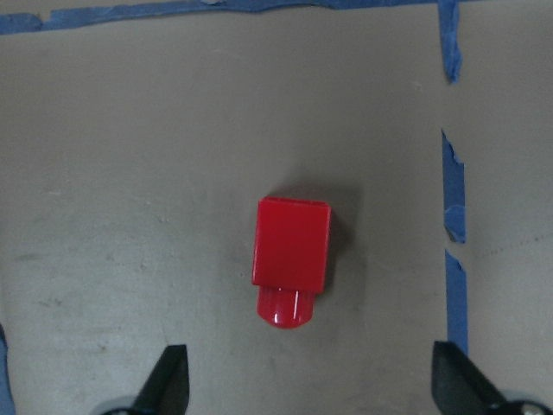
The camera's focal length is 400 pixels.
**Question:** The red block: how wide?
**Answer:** 3.0 cm

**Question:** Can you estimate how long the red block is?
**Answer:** 5.7 cm

